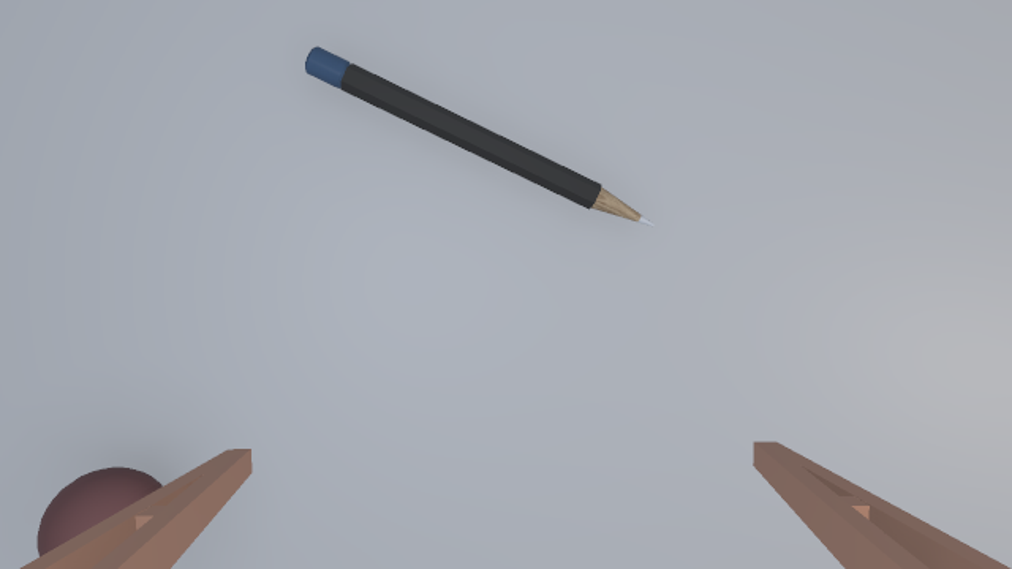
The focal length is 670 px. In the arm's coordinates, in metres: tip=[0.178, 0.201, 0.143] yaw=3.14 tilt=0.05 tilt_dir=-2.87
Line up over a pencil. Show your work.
Pencil: at (465, 133)
Spot straight below the gripper: (485, 333)
Offset right in the image ≈ -0.006 m
Offset up in the image ≈ 0.077 m
Image right, in the arm's axes = (cos(yaw), sin(yaw)) = (cos(3.14), sin(3.14)) = (-1.000, 0.002)
Image up, in the arm's axes = (-sin(yaw), cos(yaw)) = (-0.002, -1.000)
Move = offset right × image right + offset up × image up = -0.006 × (-1.000, 0.002) + 0.077 × (-0.002, -1.000) = (0.006, -0.077) m
Goal = tip + move = (0.178, 0.201) + (0.006, -0.077) = (0.184, 0.124) m
Distance to move = √(0.006² + (-0.077)²) = 0.077 m
Already lined up (within 0.02 m)? 0.077 ≥ 0.02, so no
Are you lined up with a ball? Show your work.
Ball: at (90, 503)
Spot straight below the gripper: (485, 333)
Offset right in the image ≈ -0.136 m
Offset up in the image ≈ -0.049 m
Image right, in the arm's axes = (cos(yaw), sin(yaw)) = (cos(3.14), sin(3.14)) = (-1.000, 0.002)
Image up, in the arm's axes = (-sin(yaw), cos(yaw)) = (-0.002, -1.000)
Move = offset right × image right + offset up × image up = -0.136 × (-1.000, 0.002) + (-0.049) × (-0.002, -1.000) = (0.136, 0.049) m
Goal = tip + move = (0.178, 0.201) + (0.136, 0.049) = (0.314, 0.250) m
Distance to move = √(0.136² + 0.049²) = 0.145 m
Lined up (within 0.02 m)? 0.145 ≥ 0.02, so no
